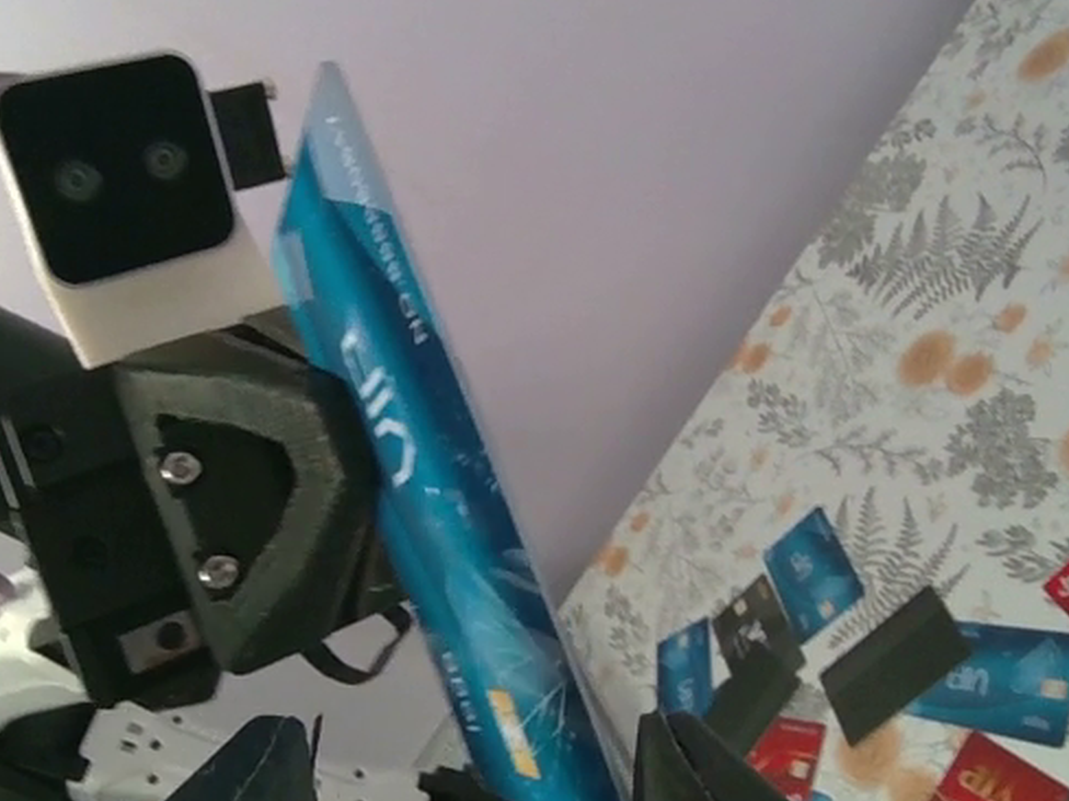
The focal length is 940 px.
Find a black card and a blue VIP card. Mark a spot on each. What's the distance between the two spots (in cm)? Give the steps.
Black card: pixel (910, 648), depth: about 50.4 cm
Blue VIP card: pixel (1006, 690), depth: about 44.5 cm
Offset across the image: about 1.9 cm
Depth offset = 50.4 - 44.5 = 5.9 cm
Total distance = sqrt(offset across the image^2 + depth offset^2) = sqrt(1.9^2 + 5.9^2) = 6.2 cm
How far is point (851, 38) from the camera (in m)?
0.77
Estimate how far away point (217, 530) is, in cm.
17.9
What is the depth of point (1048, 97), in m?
0.62
